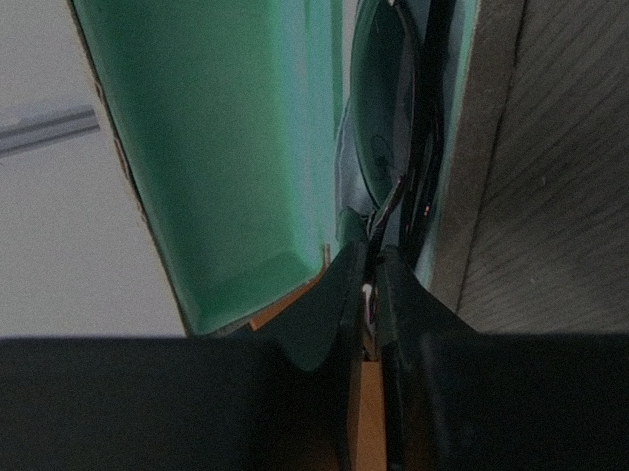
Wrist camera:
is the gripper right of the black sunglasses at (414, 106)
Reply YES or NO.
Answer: NO
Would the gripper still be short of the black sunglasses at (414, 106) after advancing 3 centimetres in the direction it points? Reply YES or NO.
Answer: NO
